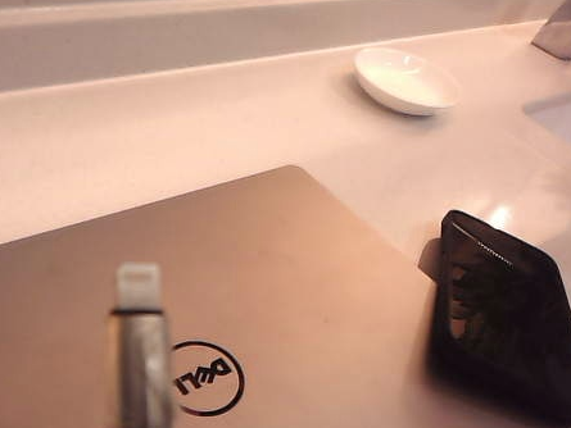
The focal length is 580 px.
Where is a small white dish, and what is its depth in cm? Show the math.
Pixel: (399, 80)
Endpoints: (356, 66), (457, 100)
Apparent size = √((457 - 356)² + (100 - 66)²) = 107 px
Actual size ≈ 9.6 cm
Depth = focal length · actual size / apparent size = 580 · 9.6 / 107 = 52.0 cm
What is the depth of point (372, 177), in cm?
44.2
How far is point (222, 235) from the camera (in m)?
0.331
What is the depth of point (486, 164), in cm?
49.1
